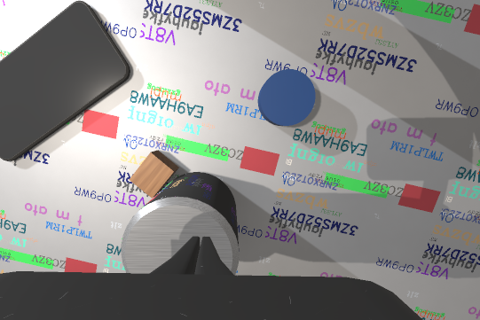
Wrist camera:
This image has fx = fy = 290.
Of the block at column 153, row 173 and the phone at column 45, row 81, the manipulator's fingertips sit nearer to the block.
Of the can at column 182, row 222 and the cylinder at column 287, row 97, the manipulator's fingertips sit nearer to the can.
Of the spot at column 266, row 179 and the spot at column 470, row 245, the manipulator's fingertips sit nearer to the spot at column 266, row 179.
